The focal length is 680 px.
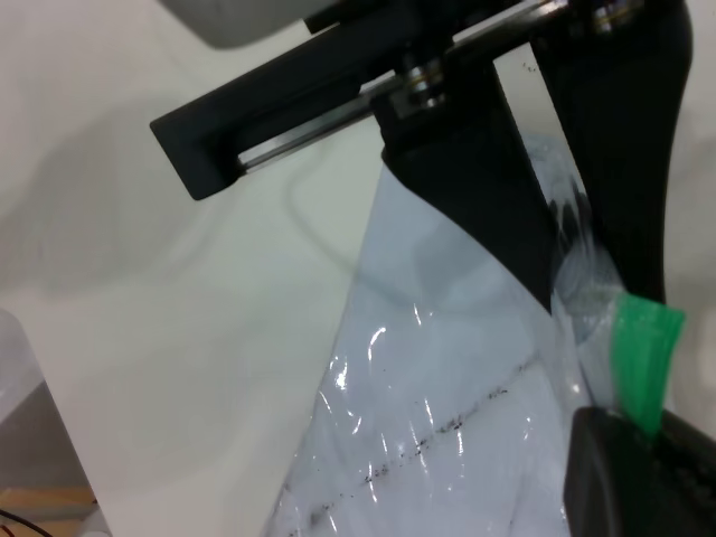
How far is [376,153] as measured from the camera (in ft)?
1.10

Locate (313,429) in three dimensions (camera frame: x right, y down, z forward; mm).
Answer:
(-18, 72, 314)

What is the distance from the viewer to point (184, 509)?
0.34 metres

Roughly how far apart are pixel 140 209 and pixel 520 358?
0.801 feet

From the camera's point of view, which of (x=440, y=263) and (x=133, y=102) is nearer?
(x=440, y=263)

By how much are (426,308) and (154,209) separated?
18.8 cm

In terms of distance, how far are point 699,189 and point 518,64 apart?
0.10 m

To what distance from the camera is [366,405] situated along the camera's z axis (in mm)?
297

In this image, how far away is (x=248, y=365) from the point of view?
34.2 cm

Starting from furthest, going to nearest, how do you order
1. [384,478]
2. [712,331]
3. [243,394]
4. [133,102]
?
[133,102], [243,394], [384,478], [712,331]

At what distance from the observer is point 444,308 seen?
11.21 inches

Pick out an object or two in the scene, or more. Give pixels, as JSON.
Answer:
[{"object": "green zipper", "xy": [642, 358]}]

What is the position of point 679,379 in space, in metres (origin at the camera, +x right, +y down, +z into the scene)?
(0.121, 0.039, 0.254)

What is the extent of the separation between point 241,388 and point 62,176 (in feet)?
0.67

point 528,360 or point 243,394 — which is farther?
point 243,394

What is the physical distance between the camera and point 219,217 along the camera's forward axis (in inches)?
14.68

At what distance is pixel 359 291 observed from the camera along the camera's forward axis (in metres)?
0.32

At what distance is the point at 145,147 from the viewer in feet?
1.35
